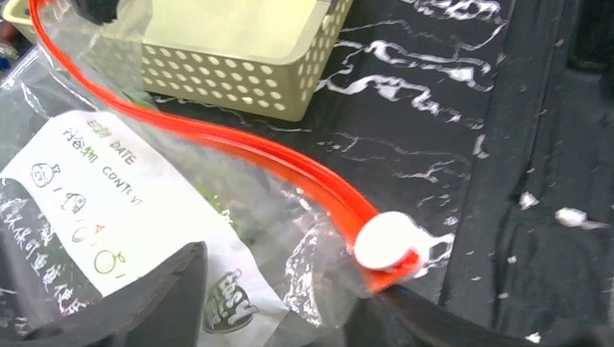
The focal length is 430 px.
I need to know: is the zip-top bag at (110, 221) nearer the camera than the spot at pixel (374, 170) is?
Yes.
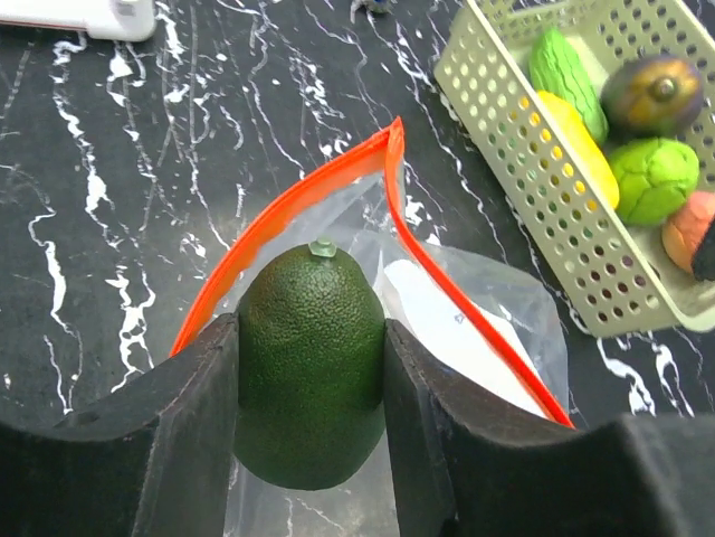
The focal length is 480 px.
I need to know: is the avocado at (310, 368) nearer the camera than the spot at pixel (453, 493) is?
No.
